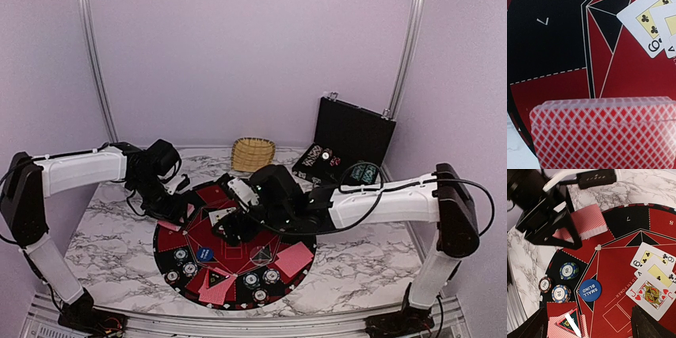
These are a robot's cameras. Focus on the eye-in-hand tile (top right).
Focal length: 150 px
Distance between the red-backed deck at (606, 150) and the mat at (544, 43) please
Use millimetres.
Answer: I get 129mm.
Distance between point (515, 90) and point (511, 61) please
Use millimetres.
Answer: I get 32mm.
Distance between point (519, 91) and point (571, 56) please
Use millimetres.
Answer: I get 69mm.
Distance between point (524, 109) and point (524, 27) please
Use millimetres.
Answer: I get 91mm.
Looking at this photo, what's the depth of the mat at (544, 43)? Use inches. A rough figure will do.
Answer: Approximately 6in.
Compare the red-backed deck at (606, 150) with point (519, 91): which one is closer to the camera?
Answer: The closer one is the red-backed deck at (606, 150).
